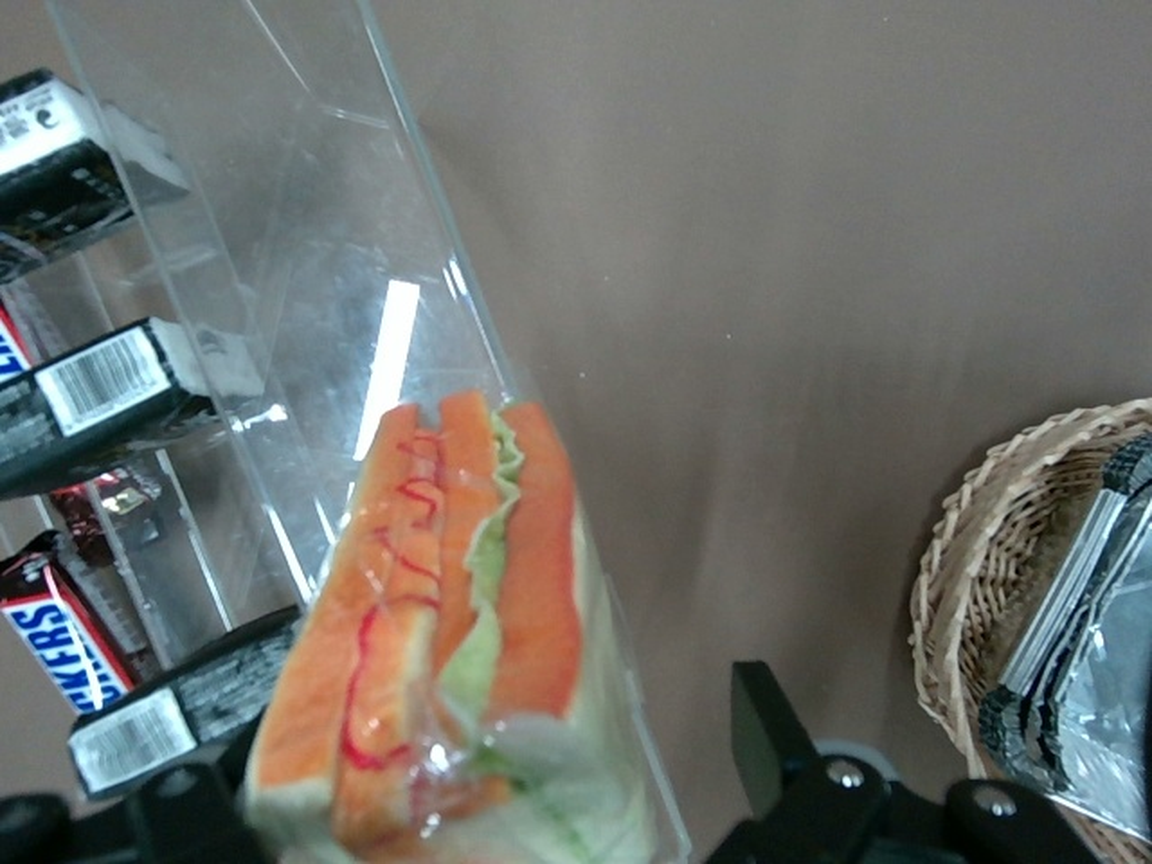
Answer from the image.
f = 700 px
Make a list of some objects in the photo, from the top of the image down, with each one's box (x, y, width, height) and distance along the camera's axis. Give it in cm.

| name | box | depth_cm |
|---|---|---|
| black box with barcode | [0, 68, 185, 216] | 19.9 |
| Snickers bar | [0, 306, 32, 76] | 28.1 |
| black box with barcode | [0, 319, 261, 180] | 19.4 |
| wrapped sandwich | [245, 391, 408, 473] | 10.8 |
| wicker basket | [911, 400, 241, 462] | 28.5 |
| red foil wrapper | [49, 466, 113, 101] | 29.7 |
| Snickers bar | [0, 531, 135, 182] | 28.6 |
| black box with barcode | [68, 607, 231, 192] | 20.0 |

